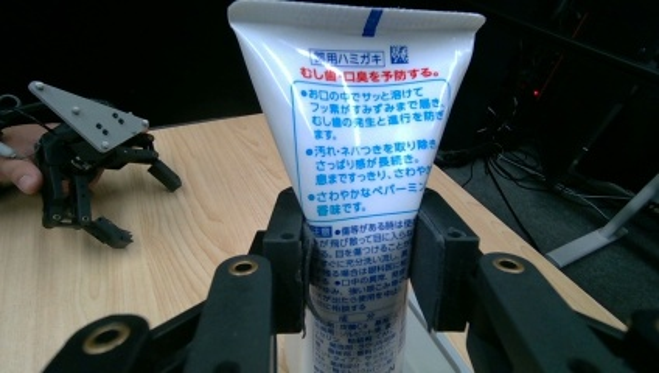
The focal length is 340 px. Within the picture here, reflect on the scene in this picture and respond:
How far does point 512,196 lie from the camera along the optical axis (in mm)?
1635

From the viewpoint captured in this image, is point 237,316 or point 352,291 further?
point 352,291

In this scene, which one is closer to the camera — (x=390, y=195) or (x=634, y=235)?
(x=390, y=195)

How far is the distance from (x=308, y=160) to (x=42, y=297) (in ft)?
1.17

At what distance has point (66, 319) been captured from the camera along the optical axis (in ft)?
0.96

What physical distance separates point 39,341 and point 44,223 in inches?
3.92

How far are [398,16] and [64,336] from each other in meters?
0.35

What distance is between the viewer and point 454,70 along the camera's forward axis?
0.269 ft

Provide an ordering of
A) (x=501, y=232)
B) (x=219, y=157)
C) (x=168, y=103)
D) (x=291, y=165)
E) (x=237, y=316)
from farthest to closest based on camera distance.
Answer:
1. (x=168, y=103)
2. (x=219, y=157)
3. (x=501, y=232)
4. (x=291, y=165)
5. (x=237, y=316)

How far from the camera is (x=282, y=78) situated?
76mm

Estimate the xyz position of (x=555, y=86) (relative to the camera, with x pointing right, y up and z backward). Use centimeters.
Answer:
(114.2, 50.4, -168.9)

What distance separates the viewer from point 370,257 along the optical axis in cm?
8.5

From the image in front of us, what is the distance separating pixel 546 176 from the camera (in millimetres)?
1757

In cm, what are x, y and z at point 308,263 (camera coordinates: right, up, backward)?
(-0.5, -1.8, -7.9)

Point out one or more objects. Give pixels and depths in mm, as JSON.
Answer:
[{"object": "white toothpaste tube", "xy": [359, 156], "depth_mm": 80}]

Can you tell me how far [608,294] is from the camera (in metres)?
1.26

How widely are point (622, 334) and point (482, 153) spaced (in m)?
1.86

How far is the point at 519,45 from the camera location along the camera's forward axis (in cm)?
140.6
